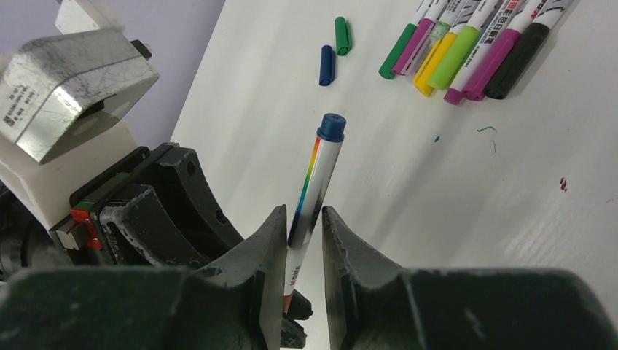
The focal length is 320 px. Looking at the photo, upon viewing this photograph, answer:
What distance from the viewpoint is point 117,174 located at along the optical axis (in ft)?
0.460

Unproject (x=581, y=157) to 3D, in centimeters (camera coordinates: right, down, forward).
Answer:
(12.9, -0.9, 14.7)

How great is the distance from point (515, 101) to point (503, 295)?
179 mm

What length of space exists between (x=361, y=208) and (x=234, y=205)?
0.656ft

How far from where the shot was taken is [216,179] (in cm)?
44.8

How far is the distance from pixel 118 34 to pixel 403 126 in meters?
0.180

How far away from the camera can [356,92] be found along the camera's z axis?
27.3cm

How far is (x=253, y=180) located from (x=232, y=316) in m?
0.321

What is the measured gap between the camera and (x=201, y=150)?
0.524 metres

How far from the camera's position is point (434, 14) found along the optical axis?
0.718ft

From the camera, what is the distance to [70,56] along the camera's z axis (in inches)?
3.67

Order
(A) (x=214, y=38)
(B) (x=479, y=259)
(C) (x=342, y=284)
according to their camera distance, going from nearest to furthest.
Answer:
1. (C) (x=342, y=284)
2. (B) (x=479, y=259)
3. (A) (x=214, y=38)

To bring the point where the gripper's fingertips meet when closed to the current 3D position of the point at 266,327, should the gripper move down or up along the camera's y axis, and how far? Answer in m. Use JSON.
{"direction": "down", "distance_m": 0.017}

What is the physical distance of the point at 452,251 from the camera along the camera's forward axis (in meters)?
0.181

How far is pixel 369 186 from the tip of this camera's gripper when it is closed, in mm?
101

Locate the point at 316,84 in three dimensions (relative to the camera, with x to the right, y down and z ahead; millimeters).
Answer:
(9, -94, 320)

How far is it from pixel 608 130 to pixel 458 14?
0.367 feet

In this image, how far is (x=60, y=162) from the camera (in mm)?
118

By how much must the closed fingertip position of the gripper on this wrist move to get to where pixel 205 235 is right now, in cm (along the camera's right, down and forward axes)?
(-5.1, 1.4, 1.5)

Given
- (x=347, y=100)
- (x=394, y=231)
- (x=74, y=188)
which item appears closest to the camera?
(x=74, y=188)

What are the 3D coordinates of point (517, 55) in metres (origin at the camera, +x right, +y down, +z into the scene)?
(0.114, -0.065, 0.169)

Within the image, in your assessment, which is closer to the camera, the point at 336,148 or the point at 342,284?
the point at 342,284

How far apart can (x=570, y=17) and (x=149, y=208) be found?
226 millimetres

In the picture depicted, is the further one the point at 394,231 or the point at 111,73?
the point at 394,231

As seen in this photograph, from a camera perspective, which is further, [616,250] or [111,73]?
[616,250]

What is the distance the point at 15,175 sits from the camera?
0.107 meters

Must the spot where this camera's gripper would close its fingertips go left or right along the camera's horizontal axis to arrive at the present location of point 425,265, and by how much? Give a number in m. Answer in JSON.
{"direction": "right", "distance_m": 0.073}
